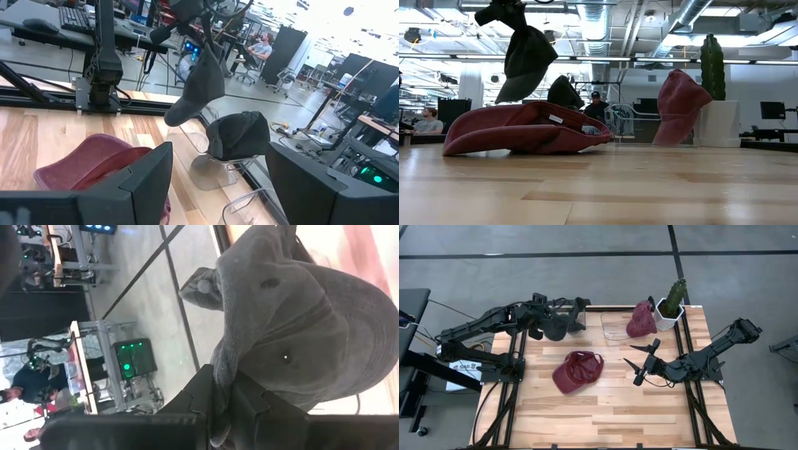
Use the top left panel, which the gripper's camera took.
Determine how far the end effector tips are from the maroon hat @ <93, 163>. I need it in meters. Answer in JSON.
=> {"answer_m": 0.394}
